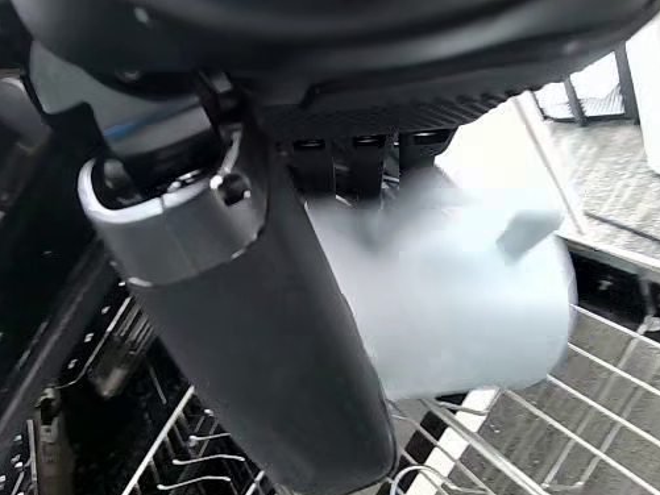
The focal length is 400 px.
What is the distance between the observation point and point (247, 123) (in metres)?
0.06

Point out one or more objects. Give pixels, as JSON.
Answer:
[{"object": "cup", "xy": [459, 296]}]

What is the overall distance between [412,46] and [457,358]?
11.8 centimetres

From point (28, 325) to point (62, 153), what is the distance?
0.09 metres

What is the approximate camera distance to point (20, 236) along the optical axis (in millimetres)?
174

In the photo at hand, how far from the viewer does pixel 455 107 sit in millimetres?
73

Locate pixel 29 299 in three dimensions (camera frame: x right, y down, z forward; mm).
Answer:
(-144, 25, 186)

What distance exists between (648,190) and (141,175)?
30.25 inches

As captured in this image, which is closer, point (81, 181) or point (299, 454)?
point (81, 181)

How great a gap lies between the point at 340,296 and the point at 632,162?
75.7cm

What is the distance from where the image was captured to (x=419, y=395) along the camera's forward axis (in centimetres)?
14.5

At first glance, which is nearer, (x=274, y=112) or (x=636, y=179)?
(x=274, y=112)

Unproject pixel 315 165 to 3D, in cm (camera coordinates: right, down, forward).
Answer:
(-0.4, -2.3, 11.2)

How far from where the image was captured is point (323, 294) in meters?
0.08

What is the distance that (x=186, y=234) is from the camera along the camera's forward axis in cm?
5.9

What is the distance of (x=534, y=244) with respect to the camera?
140 millimetres

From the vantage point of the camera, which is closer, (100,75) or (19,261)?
(100,75)

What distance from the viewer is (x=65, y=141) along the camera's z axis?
170 millimetres
